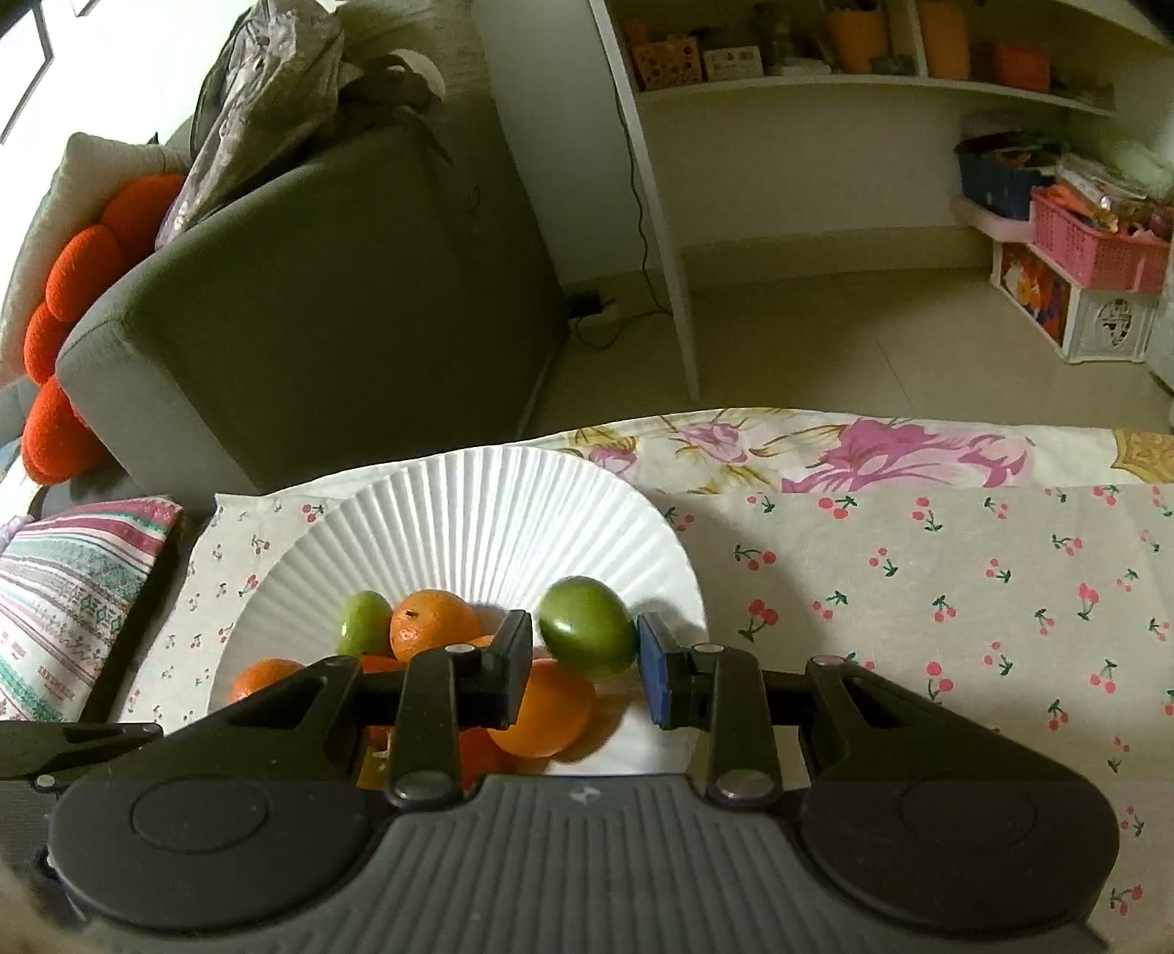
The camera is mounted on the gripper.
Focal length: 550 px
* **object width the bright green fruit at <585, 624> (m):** 0.022
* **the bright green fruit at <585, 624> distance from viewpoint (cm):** 13.5
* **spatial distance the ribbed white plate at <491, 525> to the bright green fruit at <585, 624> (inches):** 4.3
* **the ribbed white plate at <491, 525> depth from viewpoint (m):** 0.234
